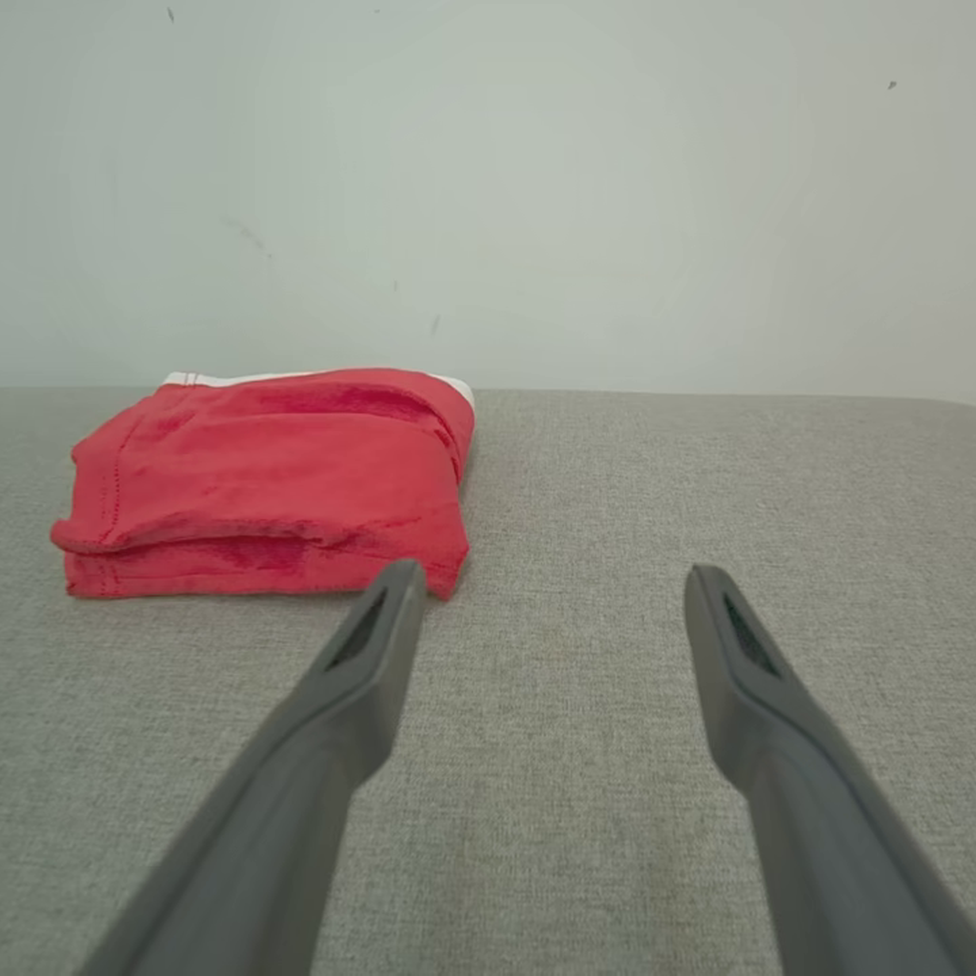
Query: Grasp planning: width of the red garment @ (266, 485)? Tell me briefly.
Result: I'd say 14.5 cm.
